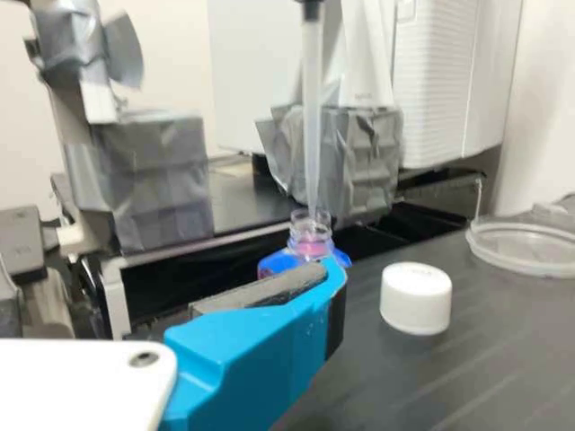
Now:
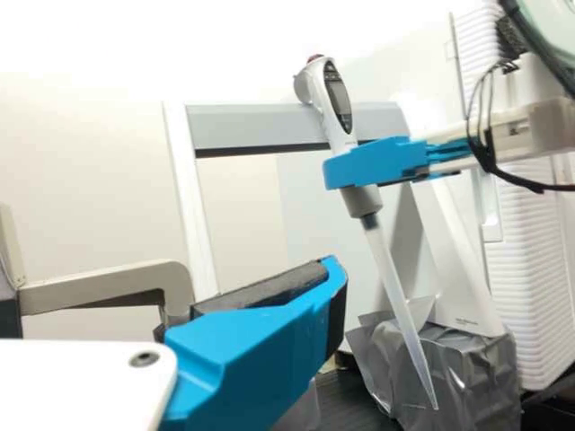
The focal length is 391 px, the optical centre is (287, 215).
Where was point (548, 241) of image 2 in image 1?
[459, 34]
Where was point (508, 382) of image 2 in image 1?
[389, 156]
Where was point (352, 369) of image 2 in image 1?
[264, 172]
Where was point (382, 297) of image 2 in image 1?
[297, 89]
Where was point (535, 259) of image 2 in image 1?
[441, 45]
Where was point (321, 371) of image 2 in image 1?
[237, 174]
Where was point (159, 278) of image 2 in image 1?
out of view
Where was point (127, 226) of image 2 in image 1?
hidden
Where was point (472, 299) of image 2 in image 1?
[371, 71]
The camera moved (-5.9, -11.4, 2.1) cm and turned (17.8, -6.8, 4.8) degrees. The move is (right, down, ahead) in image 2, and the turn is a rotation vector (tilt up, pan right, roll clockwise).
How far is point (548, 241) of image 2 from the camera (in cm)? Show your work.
Same point in image 1: (459, 34)
Lens distortion: small
Corrected for the turn = (459, 34) rotated by (-17.8, 6.8, -4.8) degrees = (488, 146)
Disparity in y = 146 − 241 = -95 px
Pixels from centre = 146 − 215 = -69 px
Depth = (focal length × move down − pixels from centre × move ahead) / disparity = (391 × (-11.4) − (-69) × 2.1) / (-95) = (-4457.4 − (-144.9)) / (-95) = -4312.5 / (-95) = 45.4 cm
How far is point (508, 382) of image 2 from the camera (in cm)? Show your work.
Same point in image 1: (389, 156)
Lens distortion: small
Corrected for the turn = (389, 156) rotated by (-17.8, 6.8, -4.8) degrees = (440, 268)
Disparity in y = 268 − 382 = -114 px
Pixels from centre = 268 − 215 = 53 px
Depth = (focal length × move down − pixels from centre × move ahead) / disparity = (391 × (-11.4) − 53 × 2.1) / (-114) = (-4457.4 − 111.3) / (-114) = -4568.7 / (-114) = 40.1 cm
